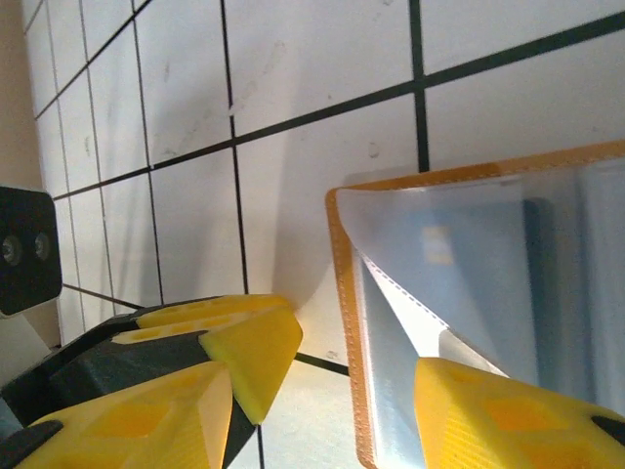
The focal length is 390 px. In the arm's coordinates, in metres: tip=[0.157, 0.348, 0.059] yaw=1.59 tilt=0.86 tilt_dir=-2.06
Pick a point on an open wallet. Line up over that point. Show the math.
Open wallet: pixel (348, 320)
Going straight down, the gripper lands at: (407, 340)
Gap right in the image ~ -0.028 m
Gap up in the image ~ 0.000 m
Image right, in the arm's axes = (cos(yaw), sin(yaw)) = (cos(1.59), sin(1.59)) = (-0.019, 1.000)
Image up, in the arm's axes = (-sin(yaw), cos(yaw)) = (-1.000, -0.019)
Move = gap right * image right + gap up * image up = -0.028 * (-0.019, 1.000) + 0.000 * (-1.000, -0.019) = (0.001, -0.028) m
Target = tip + move = (0.157, 0.348) + (0.001, -0.028) = (0.158, 0.320) m
Distance to move = sqrt(0.001**2 + (-0.028)**2) = 0.028 m
Lined up before the move (within 0.02 m)? 0.028 >= 0.02, so no
